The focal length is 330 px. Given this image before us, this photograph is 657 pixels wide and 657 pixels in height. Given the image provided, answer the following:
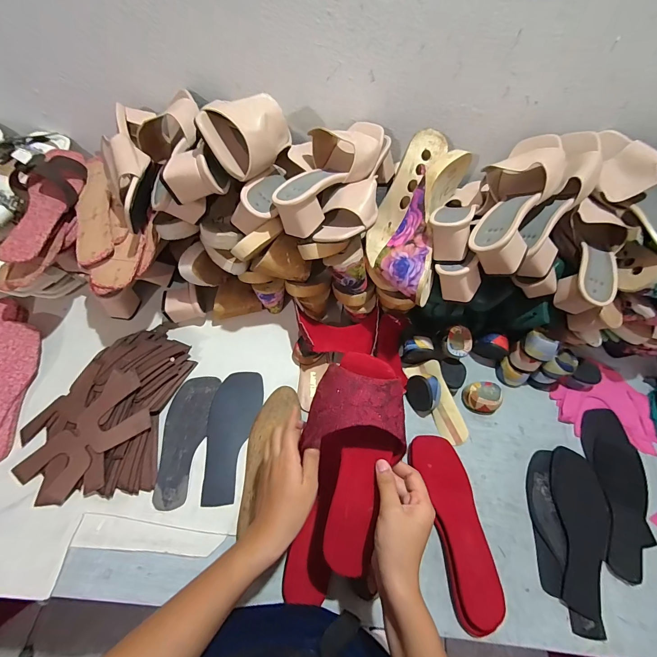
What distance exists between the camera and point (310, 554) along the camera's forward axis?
0.44 m

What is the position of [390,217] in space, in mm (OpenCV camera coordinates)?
(103, -184, 553)

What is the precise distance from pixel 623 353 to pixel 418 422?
0.45 m

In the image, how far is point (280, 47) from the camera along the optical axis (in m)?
0.48

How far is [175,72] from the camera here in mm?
531

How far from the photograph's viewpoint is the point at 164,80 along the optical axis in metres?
0.54

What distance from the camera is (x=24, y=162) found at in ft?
1.83

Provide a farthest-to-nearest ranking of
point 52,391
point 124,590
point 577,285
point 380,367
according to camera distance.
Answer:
point 52,391, point 577,285, point 124,590, point 380,367

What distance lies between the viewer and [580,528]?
1.644 feet

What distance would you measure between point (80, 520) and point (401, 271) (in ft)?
1.89

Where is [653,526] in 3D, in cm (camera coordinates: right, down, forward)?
(50.8, 31.0, 51.9)

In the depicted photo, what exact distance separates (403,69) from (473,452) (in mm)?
611

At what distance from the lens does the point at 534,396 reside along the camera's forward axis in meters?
0.62

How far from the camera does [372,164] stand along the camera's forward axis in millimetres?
495

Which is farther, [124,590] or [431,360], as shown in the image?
[431,360]

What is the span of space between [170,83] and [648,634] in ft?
3.54

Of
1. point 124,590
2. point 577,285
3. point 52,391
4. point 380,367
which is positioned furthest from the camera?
point 52,391

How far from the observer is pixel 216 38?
0.48 m

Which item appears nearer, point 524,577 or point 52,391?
point 524,577

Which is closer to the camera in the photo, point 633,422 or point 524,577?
point 524,577

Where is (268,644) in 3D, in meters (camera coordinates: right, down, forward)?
(-0.060, 0.319, 0.335)

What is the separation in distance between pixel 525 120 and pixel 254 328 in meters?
0.57

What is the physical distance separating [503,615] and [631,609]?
203 millimetres
